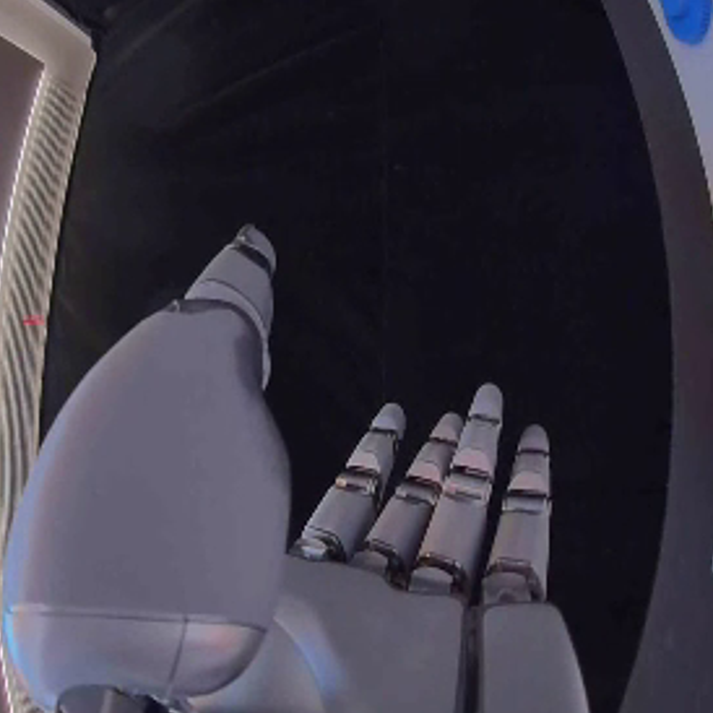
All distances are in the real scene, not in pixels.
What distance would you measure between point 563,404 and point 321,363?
0.37 metres

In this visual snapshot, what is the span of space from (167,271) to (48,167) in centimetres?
86.4

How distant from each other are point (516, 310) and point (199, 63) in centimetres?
83.2

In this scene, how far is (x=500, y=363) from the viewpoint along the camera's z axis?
503 mm

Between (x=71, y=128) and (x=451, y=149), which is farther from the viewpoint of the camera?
(x=71, y=128)

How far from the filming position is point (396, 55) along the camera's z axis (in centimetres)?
53.6

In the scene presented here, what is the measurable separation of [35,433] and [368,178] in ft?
4.54

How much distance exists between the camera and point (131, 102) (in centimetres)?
81.7

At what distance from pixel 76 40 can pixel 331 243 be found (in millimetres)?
1444

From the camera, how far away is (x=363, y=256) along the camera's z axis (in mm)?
562

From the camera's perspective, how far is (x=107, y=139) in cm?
85.9

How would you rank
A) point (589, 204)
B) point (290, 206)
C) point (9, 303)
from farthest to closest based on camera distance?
point (9, 303) > point (290, 206) > point (589, 204)

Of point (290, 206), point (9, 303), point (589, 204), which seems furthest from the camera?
point (9, 303)

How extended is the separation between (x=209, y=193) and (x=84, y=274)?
566 mm

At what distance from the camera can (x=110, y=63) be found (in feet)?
2.95

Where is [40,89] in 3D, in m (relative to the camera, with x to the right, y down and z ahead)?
(-1.185, -0.866, 0.859)

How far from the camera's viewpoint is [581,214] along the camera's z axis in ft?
1.55

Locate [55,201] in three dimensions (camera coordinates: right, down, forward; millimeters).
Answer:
(-1110, -485, 968)

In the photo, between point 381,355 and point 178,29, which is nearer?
point 381,355

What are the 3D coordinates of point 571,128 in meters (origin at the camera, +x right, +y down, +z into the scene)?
(0.352, -0.278, 0.476)

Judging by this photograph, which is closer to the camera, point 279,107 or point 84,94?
point 279,107

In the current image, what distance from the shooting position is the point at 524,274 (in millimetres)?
495

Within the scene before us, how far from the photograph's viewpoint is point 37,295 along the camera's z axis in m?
0.95
